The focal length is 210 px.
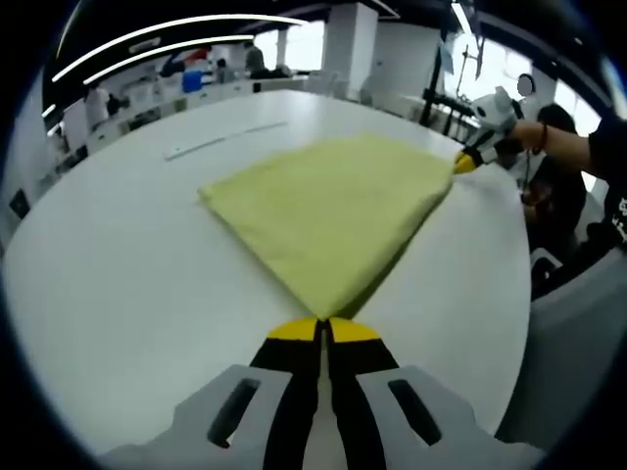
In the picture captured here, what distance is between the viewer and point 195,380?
3.47 inches

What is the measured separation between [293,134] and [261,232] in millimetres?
290

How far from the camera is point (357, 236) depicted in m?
0.175

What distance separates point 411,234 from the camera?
19.8 centimetres

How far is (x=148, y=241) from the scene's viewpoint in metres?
0.162

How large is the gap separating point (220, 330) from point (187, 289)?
1.82 inches

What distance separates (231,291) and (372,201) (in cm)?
16.4

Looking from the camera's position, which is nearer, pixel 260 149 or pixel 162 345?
pixel 162 345

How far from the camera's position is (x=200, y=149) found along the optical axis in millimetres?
325

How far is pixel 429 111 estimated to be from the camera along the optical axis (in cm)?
75.7

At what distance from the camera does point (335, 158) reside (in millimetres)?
300

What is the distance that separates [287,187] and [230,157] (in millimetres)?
147

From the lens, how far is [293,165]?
0.273 meters

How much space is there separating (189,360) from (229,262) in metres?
0.087

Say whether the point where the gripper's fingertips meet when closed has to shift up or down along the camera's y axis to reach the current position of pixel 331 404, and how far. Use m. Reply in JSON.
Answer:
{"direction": "down", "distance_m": 0.052}

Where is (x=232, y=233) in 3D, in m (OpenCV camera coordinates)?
(-0.083, 0.002, 0.182)

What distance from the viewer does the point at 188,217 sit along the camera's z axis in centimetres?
19.2

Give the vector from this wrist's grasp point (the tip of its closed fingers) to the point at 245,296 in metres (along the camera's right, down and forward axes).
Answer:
(-0.053, -0.003, 0.015)

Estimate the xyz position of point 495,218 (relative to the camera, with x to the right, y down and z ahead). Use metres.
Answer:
(0.278, -0.019, 0.247)

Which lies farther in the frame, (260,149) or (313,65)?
(313,65)

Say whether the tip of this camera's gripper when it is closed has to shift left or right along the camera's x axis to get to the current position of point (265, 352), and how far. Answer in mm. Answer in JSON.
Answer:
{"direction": "left", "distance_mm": 21}

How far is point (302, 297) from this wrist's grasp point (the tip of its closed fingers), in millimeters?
14

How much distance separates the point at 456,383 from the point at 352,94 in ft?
14.375

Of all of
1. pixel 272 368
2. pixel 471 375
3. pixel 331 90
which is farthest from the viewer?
pixel 331 90

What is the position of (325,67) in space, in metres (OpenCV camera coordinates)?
(0.092, -3.581, 3.519)

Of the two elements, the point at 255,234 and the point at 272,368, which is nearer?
the point at 272,368

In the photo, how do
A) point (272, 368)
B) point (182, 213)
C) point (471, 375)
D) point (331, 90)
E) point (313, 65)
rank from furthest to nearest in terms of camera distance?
point (313, 65)
point (331, 90)
point (182, 213)
point (471, 375)
point (272, 368)
